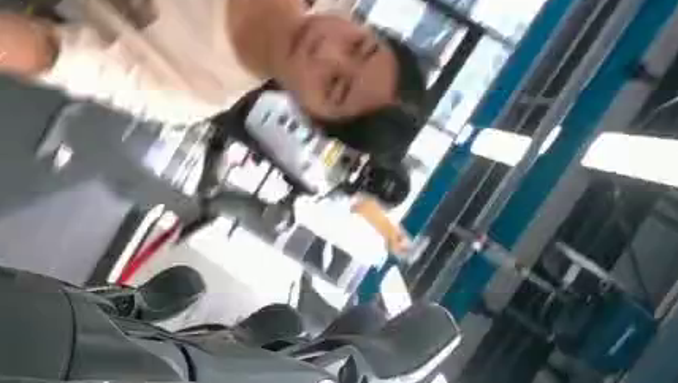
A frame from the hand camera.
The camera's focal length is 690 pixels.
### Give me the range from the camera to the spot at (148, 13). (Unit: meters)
Maybe 1.011 m.

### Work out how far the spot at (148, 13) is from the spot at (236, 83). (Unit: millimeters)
Around 172 mm, point to point.

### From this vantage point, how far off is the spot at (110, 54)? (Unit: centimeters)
Approximately 96.4 cm.

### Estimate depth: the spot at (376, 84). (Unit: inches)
Depth: 36.7 in.

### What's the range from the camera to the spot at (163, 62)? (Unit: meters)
Somewhere near 1.033 m.

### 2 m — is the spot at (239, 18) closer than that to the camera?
yes

